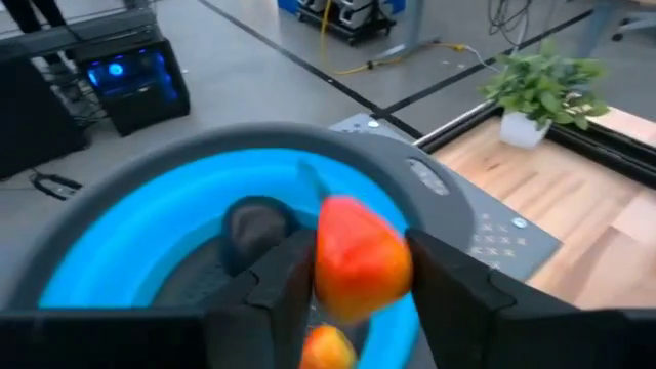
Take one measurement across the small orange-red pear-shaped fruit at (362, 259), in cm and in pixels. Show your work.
True span ≈ 2.7 cm
Endpoints: (316, 259), (411, 259)
Apparent span = 411 − 316 = 95 px
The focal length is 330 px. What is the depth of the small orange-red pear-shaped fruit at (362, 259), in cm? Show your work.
Distance from the camera = focal length × true span ÷ apparent span = 330 × 2.7 ÷ 95 = 9.4 cm
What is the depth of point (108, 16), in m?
2.04
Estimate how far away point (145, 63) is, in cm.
202.6
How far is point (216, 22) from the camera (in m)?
3.46
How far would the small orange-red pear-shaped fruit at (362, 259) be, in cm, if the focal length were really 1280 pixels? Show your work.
Distance from the camera = focal length × true span ÷ apparent span = 1280 × 2.7 ÷ 95 = 36.4 cm
